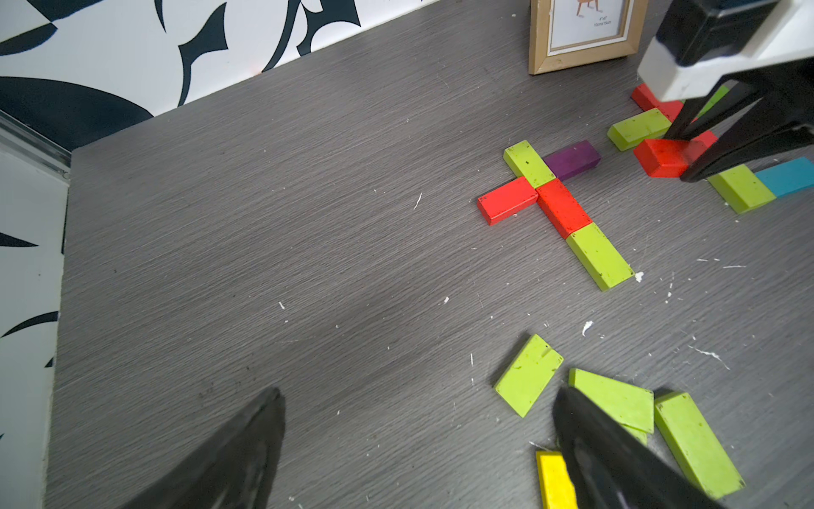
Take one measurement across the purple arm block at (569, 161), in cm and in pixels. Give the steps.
True size ≈ 5.7 cm
Opposite edges: (551, 170), (595, 150)
Apparent size = sqrt((595 - 551)^2 + (170 - 150)^2) = 48 px
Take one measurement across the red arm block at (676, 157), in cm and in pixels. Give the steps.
True size ≈ 2.9 cm
Opposite edges: (674, 140), (679, 176)
Apparent size = sqrt((679 - 674)^2 + (176 - 140)^2) = 36 px
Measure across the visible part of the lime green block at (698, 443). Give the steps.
True size ≈ 3.3 cm
Opposite edges: (675, 458), (714, 434)
Apparent size = sqrt((714 - 675)^2 + (458 - 434)^2) = 46 px
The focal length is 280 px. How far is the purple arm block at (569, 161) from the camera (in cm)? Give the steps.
Depth = focal length * true size / apparent size = 280 * 5.7 / 48 = 33.2 cm
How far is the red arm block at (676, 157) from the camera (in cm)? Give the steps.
Depth = focal length * true size / apparent size = 280 * 2.9 / 36 = 22.6 cm
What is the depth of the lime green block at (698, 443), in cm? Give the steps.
Depth = focal length * true size / apparent size = 280 * 3.3 / 46 = 20.1 cm
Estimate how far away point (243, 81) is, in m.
0.476
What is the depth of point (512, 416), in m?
0.246
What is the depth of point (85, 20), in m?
0.380
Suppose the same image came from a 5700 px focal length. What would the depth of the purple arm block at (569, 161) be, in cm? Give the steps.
Depth = focal length * true size / apparent size = 5700 * 5.7 / 48 = 676.9 cm
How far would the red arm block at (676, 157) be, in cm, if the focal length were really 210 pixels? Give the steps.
Depth = focal length * true size / apparent size = 210 * 2.9 / 36 = 16.9 cm
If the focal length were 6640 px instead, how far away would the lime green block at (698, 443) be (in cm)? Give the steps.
Depth = focal length * true size / apparent size = 6640 * 3.3 / 46 = 476.3 cm
